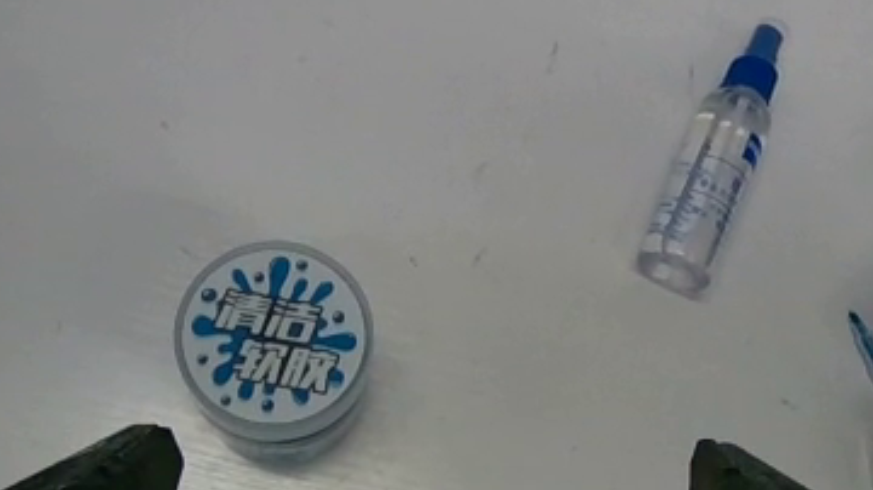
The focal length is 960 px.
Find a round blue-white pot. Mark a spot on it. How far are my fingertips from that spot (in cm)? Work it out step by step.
Where the fingertips would meet: at (426, 455), depth ≈ 14.9 cm
Round blue-white pot: at (275, 343), depth ≈ 30.5 cm
Ahead = object depth − fingertip depth = 30.5 − 14.9 = 15.6 cm
Right of the fingertips ≈ -5.5 cm
Down from the fingertips ≈ -1.8 cm
Straight-line distance = √(ahead² + right² + down²) = √(15.6² + (-5.5)² + (-1.8)²) = 16.6 cm
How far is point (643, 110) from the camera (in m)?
0.425
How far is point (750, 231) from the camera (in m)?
0.417
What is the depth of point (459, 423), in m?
0.377
